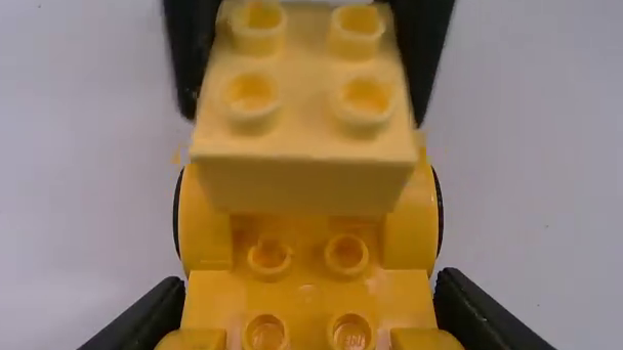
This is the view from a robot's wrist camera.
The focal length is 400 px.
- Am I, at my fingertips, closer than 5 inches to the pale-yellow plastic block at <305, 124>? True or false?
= true
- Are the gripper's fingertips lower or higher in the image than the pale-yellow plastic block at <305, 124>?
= lower
